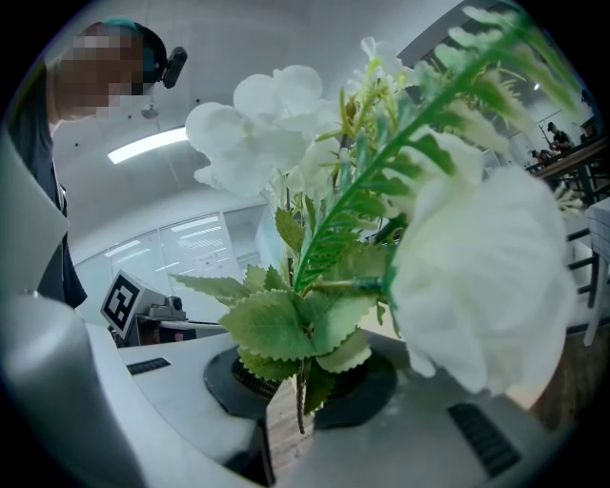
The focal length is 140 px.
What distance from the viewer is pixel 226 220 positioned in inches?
96.33

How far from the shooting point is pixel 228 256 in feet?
7.184

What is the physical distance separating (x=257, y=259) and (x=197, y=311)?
56.46 inches

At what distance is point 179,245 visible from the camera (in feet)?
6.205

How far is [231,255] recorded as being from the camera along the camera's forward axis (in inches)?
87.20

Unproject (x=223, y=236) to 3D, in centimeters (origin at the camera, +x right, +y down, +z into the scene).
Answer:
(-138.3, -13.2, 222.9)

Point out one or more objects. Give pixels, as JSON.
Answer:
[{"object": "blooms", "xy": [477, 285]}, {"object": "stems", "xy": [298, 398]}]

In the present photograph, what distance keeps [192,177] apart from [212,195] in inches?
21.01

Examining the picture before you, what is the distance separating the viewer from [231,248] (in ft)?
7.356

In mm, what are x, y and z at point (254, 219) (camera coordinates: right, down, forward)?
(-1019, -493, 2722)

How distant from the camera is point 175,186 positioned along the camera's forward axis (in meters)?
1.943

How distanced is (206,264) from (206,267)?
0.046 meters

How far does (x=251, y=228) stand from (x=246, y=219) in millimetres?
236

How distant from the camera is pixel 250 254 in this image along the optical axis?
273.0 cm

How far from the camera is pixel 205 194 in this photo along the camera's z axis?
2.178m
